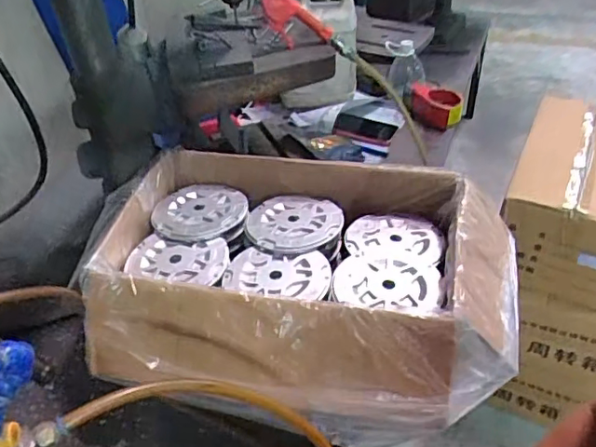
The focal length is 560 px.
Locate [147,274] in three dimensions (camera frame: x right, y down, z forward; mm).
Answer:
(-198, 67, 731)

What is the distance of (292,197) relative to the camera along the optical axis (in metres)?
0.825

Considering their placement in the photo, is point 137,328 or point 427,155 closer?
point 137,328

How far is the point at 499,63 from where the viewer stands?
2404 mm

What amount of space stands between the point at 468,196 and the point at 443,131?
0.532 meters

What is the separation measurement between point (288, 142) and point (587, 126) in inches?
25.53

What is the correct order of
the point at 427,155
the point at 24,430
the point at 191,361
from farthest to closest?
the point at 427,155, the point at 191,361, the point at 24,430

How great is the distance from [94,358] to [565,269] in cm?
87.4

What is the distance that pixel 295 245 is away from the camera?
743 mm

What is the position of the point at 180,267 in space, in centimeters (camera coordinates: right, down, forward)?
(-15.4, 5.8, 72.8)

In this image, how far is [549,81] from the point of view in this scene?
2432mm

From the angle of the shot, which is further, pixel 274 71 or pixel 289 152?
pixel 289 152

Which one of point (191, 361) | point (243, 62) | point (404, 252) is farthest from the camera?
point (243, 62)

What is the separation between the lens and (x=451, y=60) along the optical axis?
1772mm

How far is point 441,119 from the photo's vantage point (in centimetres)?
120.7

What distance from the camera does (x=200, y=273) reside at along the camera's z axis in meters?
0.724

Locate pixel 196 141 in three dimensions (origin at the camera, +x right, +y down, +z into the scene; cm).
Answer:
(-17.3, -14.1, 94.8)

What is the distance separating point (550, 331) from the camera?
3.836ft

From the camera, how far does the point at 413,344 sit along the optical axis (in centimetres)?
58.5

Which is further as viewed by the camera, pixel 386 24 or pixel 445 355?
pixel 386 24

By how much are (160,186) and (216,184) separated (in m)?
0.084

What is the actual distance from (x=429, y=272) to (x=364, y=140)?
540mm

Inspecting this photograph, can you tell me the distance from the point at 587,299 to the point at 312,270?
68.8 cm
